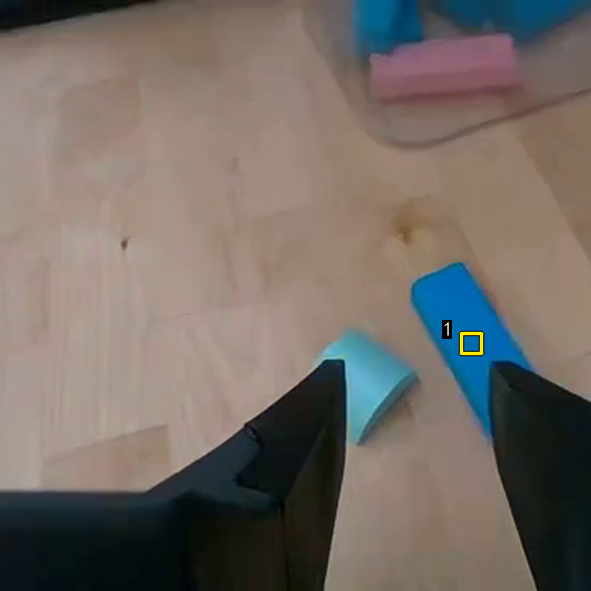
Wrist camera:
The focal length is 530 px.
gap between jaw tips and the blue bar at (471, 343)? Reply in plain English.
The distance separating the blue bar at (471, 343) from the fingertips is 3.8 in.
